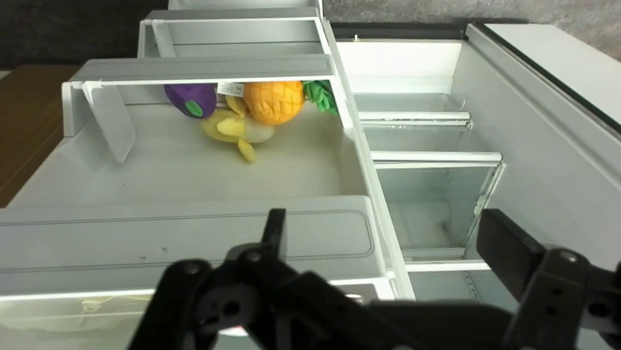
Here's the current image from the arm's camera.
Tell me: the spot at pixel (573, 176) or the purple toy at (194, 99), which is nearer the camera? That would be the purple toy at (194, 99).
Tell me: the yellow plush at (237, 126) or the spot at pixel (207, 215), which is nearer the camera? That would be the spot at pixel (207, 215).
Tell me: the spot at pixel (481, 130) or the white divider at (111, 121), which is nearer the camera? That would be the white divider at (111, 121).
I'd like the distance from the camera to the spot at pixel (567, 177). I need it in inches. It's about 31.9 in away.
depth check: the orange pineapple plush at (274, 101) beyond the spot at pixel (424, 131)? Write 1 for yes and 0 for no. 0
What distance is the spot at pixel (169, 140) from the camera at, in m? It's 0.666 m away.
